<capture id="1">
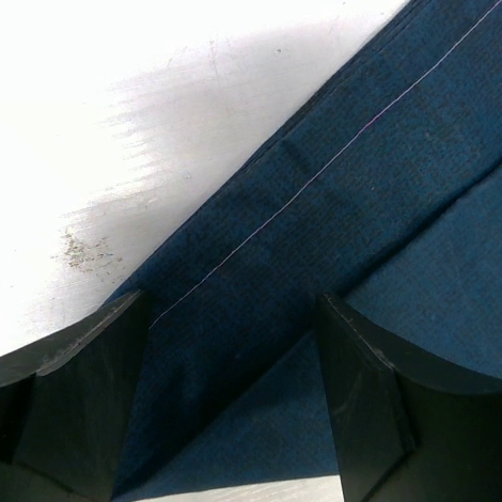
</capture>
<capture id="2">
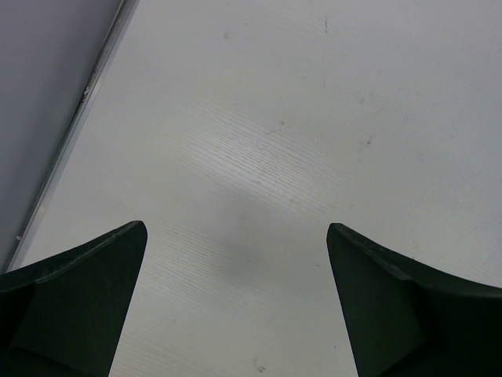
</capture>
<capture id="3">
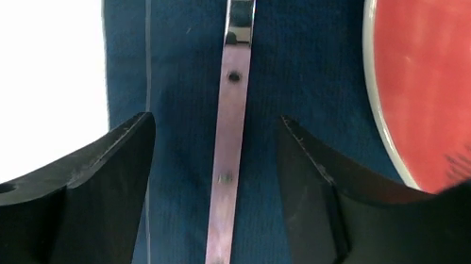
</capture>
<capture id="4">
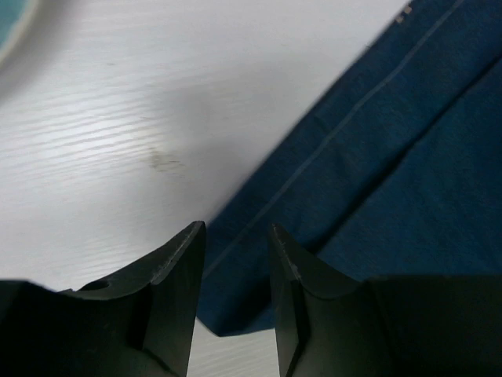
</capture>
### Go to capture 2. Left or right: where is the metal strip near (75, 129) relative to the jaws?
left

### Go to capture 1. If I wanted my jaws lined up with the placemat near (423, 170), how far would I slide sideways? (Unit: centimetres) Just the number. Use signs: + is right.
+7.0

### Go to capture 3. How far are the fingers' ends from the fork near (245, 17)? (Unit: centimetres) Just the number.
4.5

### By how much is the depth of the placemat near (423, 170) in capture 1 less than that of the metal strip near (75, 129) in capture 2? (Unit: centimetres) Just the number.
17.7

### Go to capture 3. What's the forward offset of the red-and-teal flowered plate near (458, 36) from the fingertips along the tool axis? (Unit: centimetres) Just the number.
2.0

